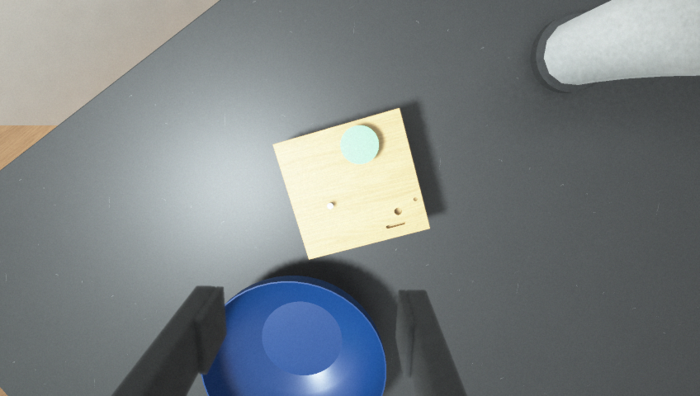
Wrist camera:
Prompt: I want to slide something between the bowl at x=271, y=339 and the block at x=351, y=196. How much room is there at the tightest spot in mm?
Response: 25 millimetres

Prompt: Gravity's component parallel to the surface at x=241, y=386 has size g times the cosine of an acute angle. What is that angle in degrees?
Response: 45°

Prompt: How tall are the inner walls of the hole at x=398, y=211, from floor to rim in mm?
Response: 9 millimetres

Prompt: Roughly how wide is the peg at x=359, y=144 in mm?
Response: 43 millimetres

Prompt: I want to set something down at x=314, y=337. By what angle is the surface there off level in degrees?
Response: 0°

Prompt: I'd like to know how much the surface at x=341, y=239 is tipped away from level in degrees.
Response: 0°

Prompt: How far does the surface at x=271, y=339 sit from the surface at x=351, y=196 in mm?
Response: 255 millimetres

